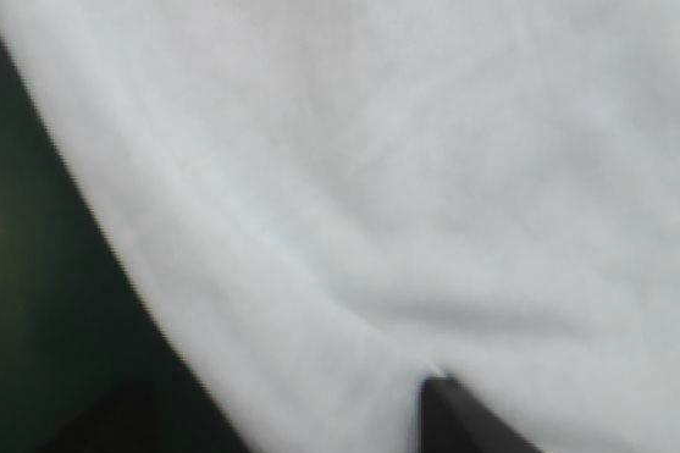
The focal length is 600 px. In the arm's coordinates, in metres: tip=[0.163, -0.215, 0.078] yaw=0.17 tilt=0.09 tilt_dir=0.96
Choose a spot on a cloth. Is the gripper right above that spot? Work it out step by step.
Cloth: pixel (353, 198)
Where the gripper would land: (292, 421)
Error right in the picture ≈ 0.013 m
Error up in the picture ≈ 0.044 m
Picture right, in the arm's axes = (cos(yaw), sin(yaw)) = (cos(0.17), sin(0.17)) = (0.986, 0.169)
Picture up, in the arm's axes = (-sin(yaw), cos(yaw)) = (-0.169, 0.986)
Move = error right * picture right + error up * picture up = 0.013 * (0.986, 0.169) + 0.044 * (-0.169, 0.986) = (0.005, 0.046) m
Goal = tip + move = (0.163, -0.215) + (0.005, 0.046) = (0.168, -0.169) m
Length of the move = sqrt(0.005^2 + 0.046^2) = 0.046 m
Lined up (within 0.02 m)? 0.046 >= 0.02, so no
